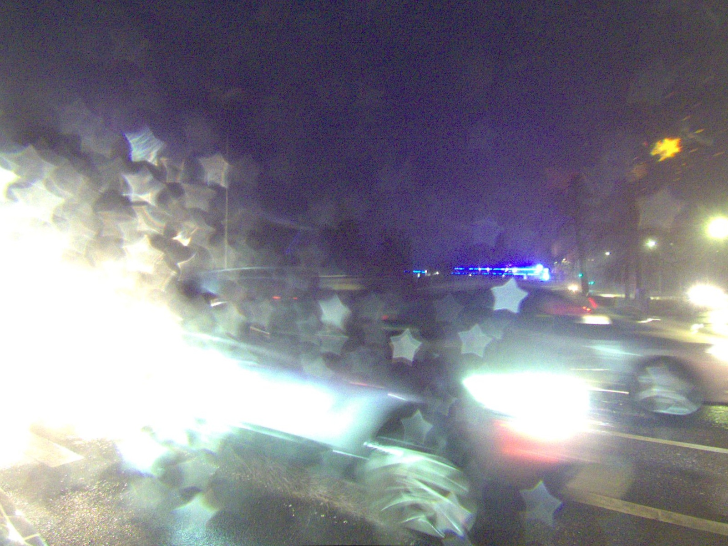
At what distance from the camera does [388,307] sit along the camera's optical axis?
159 inches

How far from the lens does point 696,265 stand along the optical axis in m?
34.4

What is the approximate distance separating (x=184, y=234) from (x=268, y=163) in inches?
2198

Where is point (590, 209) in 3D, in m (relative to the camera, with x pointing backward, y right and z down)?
(-28.23, 13.86, -3.80)

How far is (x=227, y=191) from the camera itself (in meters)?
19.7

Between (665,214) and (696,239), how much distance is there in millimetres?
2795

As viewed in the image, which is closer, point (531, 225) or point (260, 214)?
point (531, 225)

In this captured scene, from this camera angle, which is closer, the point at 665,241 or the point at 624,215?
the point at 624,215

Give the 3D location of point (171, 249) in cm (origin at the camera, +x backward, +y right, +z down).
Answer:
(-5285, -2275, -270)

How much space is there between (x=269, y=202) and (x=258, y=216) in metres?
1.96

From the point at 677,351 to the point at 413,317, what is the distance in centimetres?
300

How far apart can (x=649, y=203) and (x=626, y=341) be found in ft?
114

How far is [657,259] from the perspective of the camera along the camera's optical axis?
33469 millimetres

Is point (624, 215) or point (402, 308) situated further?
point (624, 215)

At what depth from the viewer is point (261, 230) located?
49.2m

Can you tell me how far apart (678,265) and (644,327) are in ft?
112

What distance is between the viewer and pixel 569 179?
30242 mm

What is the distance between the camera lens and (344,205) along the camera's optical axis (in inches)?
1746

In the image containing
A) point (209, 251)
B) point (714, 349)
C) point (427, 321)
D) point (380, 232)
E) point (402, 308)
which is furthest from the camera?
point (209, 251)

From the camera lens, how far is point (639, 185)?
41.4m

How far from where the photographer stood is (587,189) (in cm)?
3112

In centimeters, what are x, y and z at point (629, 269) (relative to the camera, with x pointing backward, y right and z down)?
(-3431, 1974, -25)

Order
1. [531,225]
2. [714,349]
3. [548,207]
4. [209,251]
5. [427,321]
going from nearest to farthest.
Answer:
1. [427,321]
2. [714,349]
3. [548,207]
4. [531,225]
5. [209,251]
